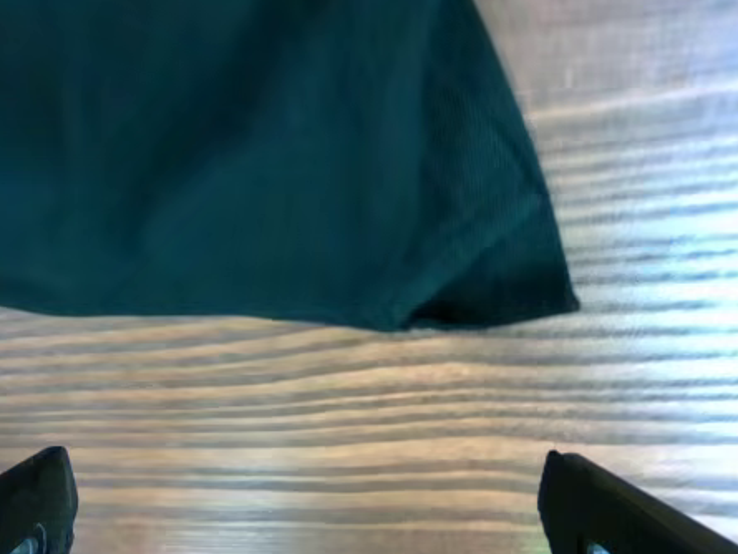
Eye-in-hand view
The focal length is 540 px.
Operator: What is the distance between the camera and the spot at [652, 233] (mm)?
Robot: About 141 mm
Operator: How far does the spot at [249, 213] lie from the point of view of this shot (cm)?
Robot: About 15 cm
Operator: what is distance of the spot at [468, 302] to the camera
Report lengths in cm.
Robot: About 15 cm
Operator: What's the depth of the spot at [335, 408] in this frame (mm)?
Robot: About 182 mm
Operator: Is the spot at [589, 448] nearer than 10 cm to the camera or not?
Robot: No
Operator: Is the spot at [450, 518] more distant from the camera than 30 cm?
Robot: No
